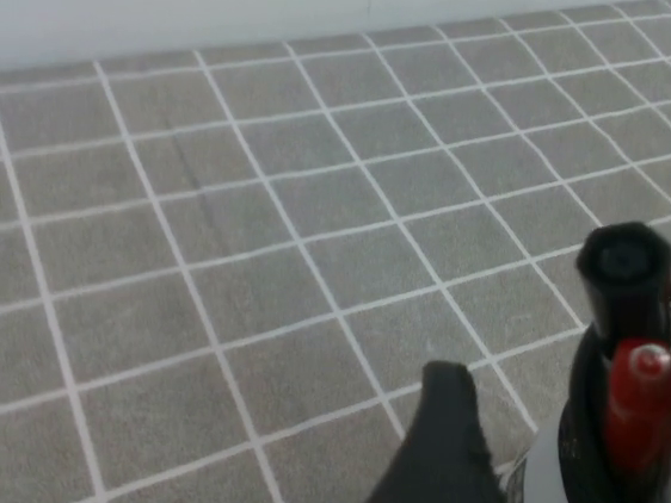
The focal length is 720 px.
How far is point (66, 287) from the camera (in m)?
0.265
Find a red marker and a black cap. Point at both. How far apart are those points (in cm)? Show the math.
Red marker: at (646, 373), depth ≈ 12.1 cm
Black cap: at (625, 261), depth ≈ 13.1 cm
Gap across the image ≈ 1.9 cm
Depth gap = 13.1 - 12.1 = 1.0 cm
Total distance = √(gap across the image² + depth gap²) = √(1.9² + 1.0²) = 2.1 cm
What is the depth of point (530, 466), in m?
0.188
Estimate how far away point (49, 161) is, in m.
0.303
